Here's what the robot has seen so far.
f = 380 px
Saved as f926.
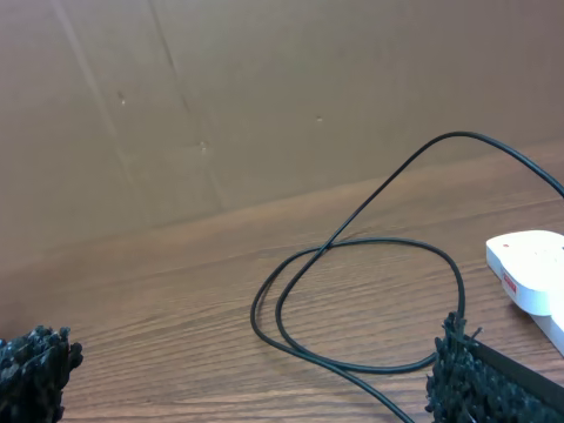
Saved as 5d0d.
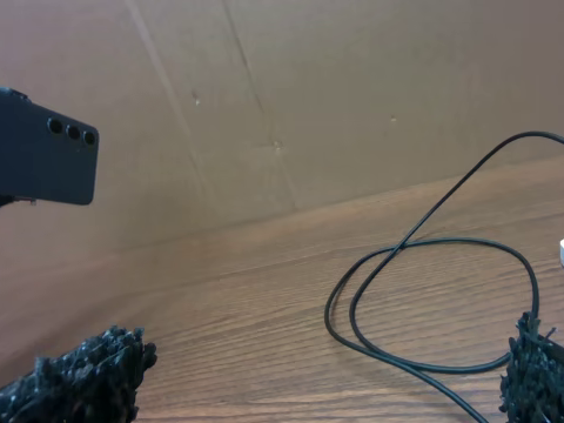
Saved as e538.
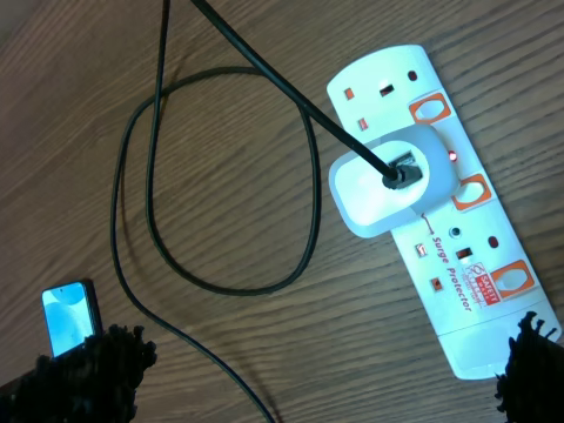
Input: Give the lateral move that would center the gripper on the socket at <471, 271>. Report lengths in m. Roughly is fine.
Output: Roughly 0.08 metres right.
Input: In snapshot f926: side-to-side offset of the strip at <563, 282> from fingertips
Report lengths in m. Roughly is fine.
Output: 0.21 metres right.
